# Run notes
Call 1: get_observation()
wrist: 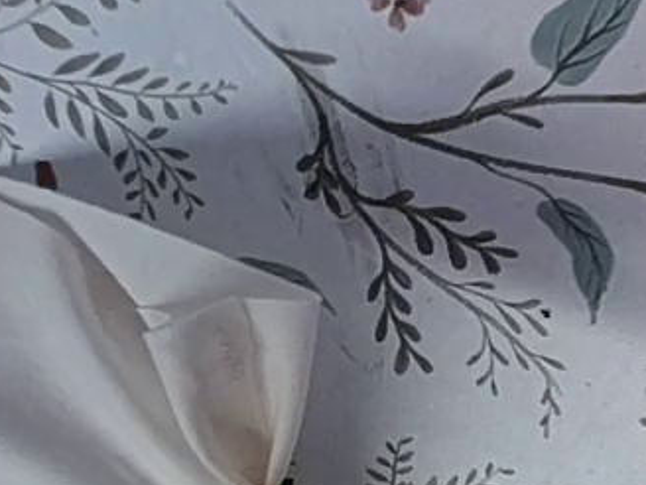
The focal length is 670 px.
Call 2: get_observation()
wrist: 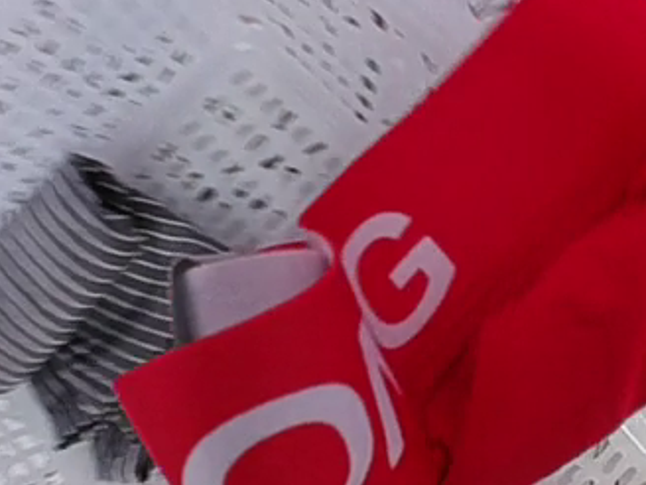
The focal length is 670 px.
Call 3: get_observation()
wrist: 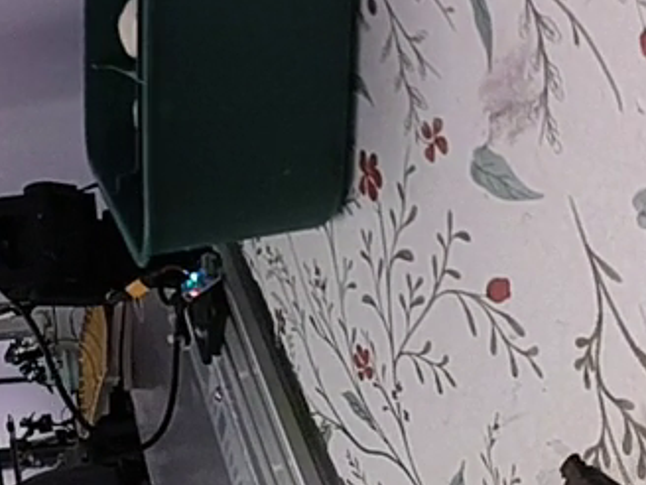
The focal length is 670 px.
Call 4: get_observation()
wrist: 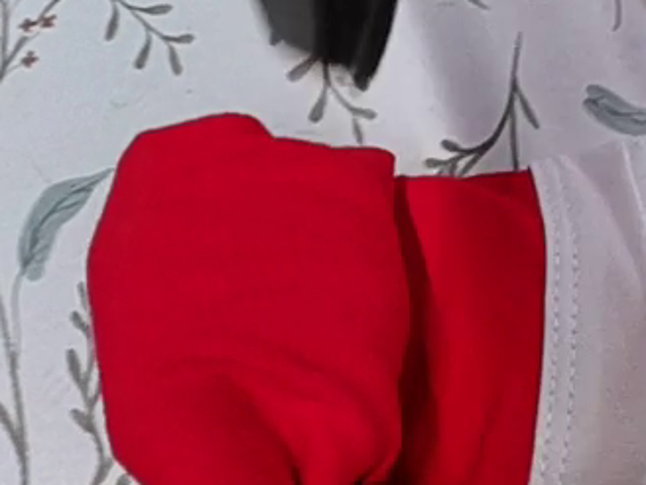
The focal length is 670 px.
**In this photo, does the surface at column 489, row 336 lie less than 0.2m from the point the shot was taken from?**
yes

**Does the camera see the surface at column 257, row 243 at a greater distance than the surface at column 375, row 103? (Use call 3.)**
yes

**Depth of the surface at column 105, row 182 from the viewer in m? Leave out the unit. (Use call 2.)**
0.26

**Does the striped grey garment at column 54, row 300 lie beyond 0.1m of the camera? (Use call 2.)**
yes

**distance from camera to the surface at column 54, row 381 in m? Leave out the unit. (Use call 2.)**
0.26

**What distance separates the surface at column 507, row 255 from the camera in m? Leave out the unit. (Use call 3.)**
0.19

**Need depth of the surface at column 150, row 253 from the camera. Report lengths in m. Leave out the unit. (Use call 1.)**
0.15

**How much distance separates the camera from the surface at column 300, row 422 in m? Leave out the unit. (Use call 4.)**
0.08

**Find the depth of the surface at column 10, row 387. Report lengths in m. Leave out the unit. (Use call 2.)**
0.26

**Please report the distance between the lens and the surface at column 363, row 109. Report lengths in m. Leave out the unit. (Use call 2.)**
0.25

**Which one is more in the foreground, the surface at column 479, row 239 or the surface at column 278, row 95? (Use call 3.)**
surface at column 479, row 239

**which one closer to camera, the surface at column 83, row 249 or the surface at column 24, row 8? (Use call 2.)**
surface at column 24, row 8

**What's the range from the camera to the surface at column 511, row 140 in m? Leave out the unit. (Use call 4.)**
0.14

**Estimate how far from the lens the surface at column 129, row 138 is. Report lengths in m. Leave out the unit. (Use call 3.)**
0.40

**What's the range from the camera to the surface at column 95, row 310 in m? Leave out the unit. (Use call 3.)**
0.88

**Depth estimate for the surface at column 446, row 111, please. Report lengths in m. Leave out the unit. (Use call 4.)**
0.14

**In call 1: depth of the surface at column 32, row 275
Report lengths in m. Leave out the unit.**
0.15

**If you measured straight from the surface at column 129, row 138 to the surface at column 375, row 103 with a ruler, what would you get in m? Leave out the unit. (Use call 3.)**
0.21

